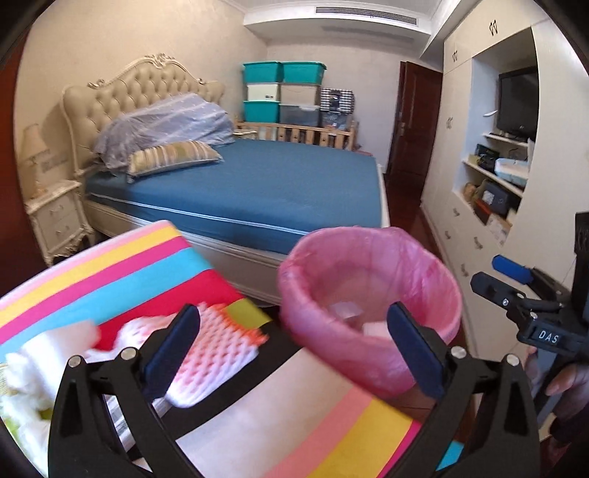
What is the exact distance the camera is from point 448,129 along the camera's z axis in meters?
1.705

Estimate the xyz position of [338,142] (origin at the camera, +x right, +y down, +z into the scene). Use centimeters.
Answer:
(58.9, -134.6, 280.9)

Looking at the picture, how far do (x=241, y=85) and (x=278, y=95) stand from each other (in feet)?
2.187

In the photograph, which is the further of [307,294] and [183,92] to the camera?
[183,92]

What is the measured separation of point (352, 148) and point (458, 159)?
1.624 meters

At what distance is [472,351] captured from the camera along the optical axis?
78.0 cm

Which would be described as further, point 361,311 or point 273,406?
point 361,311

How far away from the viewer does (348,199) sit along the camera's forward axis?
88.1 cm

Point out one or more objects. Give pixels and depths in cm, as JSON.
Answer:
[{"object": "striped mat", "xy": [110, 272], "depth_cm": 24.4}]

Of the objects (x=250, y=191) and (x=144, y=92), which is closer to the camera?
(x=250, y=191)

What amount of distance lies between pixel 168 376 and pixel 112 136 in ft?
5.408

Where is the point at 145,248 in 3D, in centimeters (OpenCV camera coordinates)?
(-23.2, 0.9, 29.9)

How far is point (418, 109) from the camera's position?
2.695m

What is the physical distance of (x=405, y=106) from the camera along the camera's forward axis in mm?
2754

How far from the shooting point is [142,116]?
1149 mm

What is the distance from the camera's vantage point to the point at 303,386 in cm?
16.4

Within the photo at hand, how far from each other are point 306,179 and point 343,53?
341.5cm

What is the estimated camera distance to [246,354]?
0.158 meters
